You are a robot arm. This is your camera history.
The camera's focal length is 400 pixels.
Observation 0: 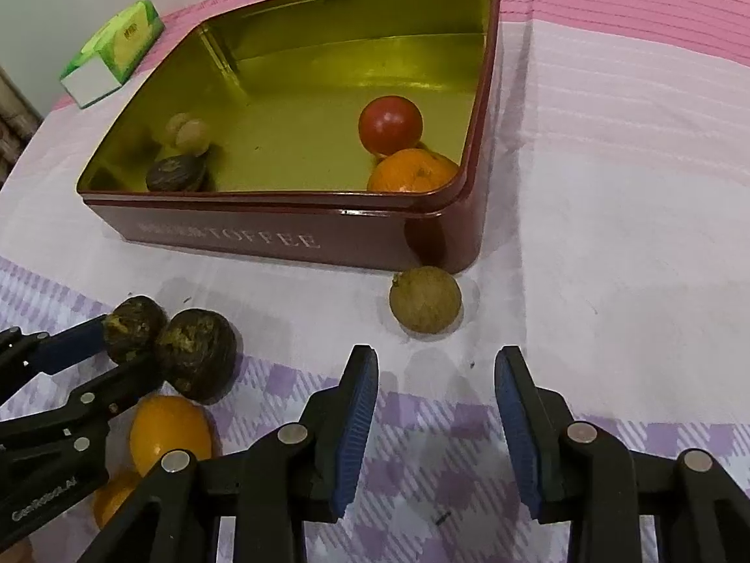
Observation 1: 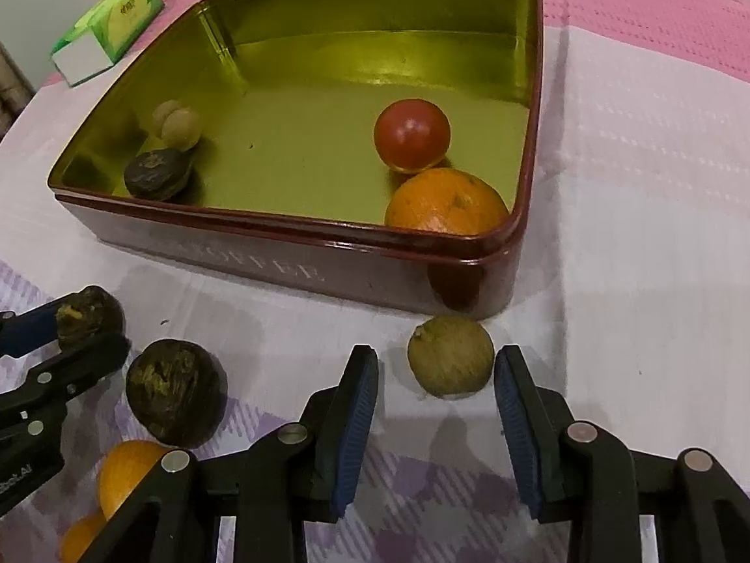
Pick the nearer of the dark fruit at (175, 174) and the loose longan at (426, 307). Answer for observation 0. The loose longan, by the look of it.
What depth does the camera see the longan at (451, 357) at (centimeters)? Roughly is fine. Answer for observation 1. Looks like 11 cm.
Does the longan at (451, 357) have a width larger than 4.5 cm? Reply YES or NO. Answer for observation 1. NO.
